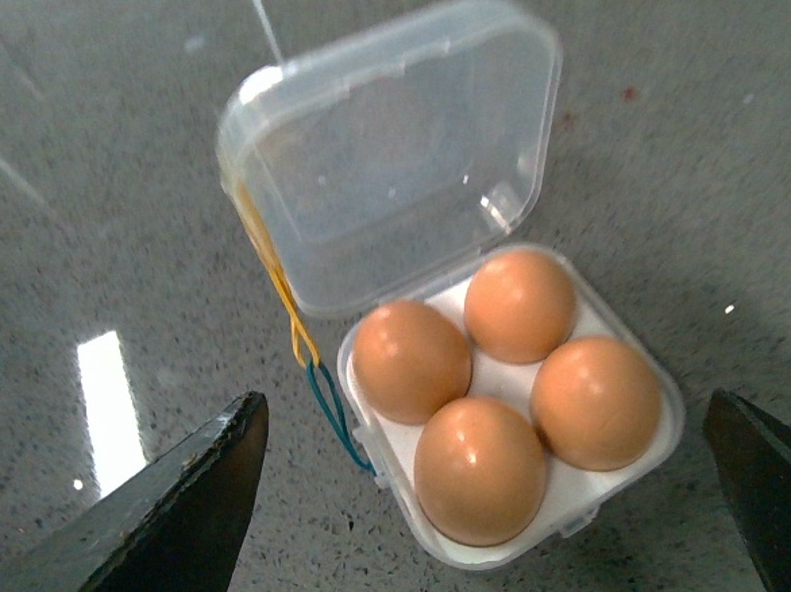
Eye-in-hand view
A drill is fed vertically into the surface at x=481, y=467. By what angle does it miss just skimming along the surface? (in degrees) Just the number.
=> 70
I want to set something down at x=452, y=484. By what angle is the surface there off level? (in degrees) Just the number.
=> 36
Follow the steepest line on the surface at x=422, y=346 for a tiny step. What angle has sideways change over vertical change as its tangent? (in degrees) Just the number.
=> 62
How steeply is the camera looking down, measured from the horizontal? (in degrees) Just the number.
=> 55
